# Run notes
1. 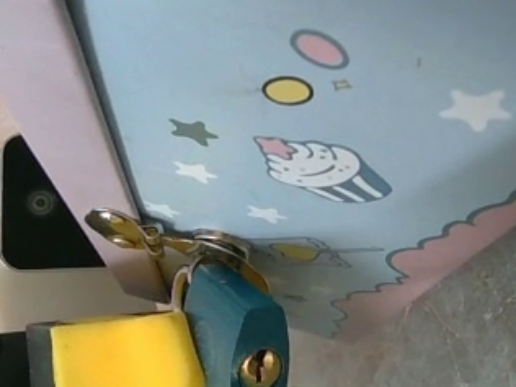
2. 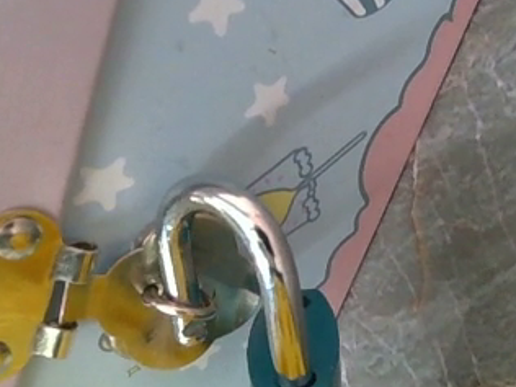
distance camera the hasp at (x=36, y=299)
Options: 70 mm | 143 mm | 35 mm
70 mm
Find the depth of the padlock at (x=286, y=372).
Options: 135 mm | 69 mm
69 mm
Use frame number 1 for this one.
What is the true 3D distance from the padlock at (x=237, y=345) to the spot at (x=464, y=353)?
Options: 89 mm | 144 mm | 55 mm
144 mm
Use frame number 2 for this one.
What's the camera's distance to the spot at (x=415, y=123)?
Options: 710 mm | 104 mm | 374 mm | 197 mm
104 mm
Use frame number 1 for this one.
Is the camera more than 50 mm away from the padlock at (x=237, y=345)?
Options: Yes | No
Yes
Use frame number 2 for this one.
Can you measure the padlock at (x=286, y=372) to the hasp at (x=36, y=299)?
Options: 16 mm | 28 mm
28 mm
